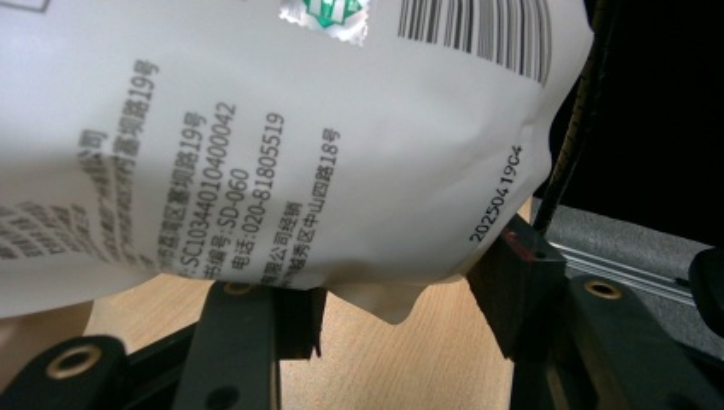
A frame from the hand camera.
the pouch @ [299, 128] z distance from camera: 5.6 cm
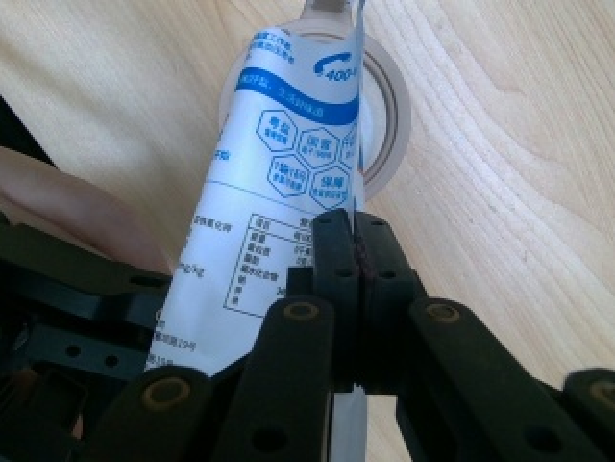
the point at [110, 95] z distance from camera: 25.0 cm
